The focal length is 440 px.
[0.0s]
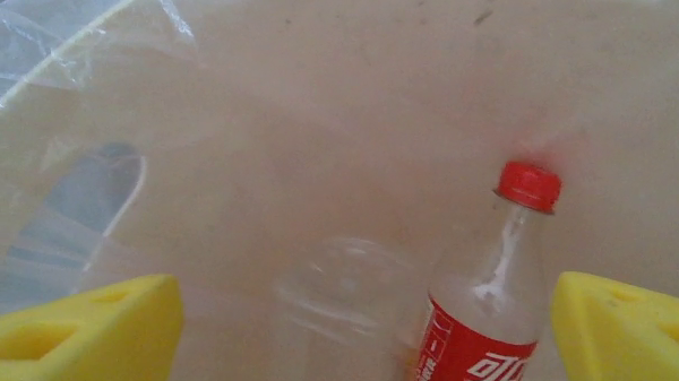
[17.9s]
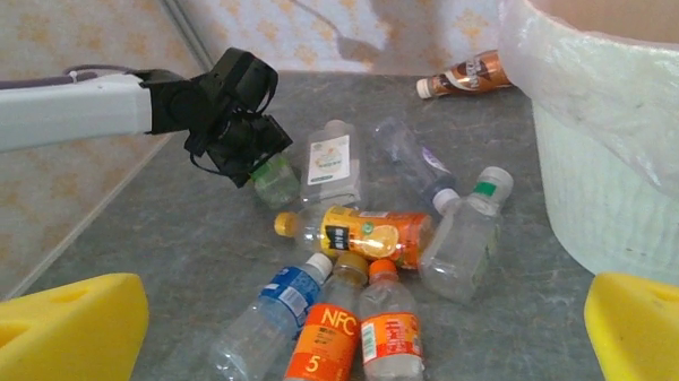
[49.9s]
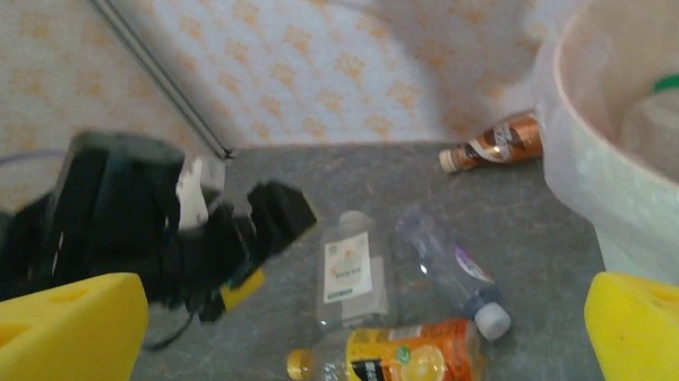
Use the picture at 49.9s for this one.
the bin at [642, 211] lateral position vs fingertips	Right by 124 millimetres.
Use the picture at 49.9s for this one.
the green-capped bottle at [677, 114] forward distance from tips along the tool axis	210 millimetres.
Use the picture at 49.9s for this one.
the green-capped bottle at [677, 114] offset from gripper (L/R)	Right by 217 millimetres.
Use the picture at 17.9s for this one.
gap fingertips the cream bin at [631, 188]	308 millimetres.
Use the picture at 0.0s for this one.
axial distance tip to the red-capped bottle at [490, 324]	86 millimetres.
